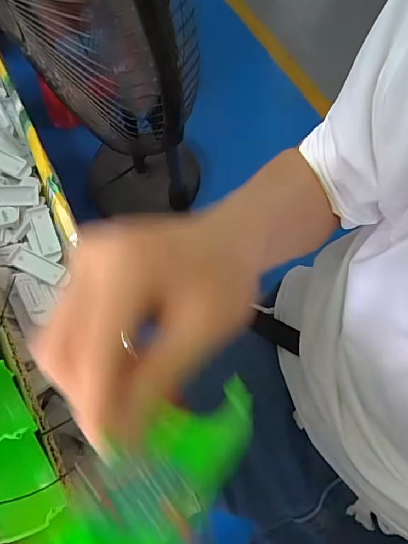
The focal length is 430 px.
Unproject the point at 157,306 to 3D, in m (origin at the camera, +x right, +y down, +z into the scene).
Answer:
(-0.019, 0.014, 0.167)

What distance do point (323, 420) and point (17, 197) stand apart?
365 mm

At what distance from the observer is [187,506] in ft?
0.452

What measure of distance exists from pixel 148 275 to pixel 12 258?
270 mm

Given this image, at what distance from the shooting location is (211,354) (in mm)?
181

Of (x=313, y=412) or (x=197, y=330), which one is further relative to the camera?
(x=313, y=412)

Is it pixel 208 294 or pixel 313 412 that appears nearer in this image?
pixel 208 294

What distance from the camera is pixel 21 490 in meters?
0.243

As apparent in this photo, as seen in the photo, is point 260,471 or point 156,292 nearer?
point 156,292

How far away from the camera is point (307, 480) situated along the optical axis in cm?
45.3

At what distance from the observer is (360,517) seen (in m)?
0.433

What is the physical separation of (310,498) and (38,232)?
381 millimetres

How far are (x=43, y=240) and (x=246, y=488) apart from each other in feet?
1.203

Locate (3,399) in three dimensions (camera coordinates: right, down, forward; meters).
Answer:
(-0.127, 0.080, 0.268)

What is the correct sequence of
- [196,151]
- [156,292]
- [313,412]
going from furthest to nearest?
1. [196,151]
2. [313,412]
3. [156,292]

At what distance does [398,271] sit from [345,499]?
0.277 metres

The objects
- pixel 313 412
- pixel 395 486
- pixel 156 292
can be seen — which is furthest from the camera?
pixel 313 412

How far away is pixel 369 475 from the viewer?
39.1cm

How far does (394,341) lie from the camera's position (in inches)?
13.21

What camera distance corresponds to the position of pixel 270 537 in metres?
0.486

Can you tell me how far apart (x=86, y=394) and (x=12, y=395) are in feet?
0.462

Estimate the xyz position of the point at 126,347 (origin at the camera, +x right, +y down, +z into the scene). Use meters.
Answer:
(-0.029, 0.028, 0.161)

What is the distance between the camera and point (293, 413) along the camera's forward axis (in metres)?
0.464
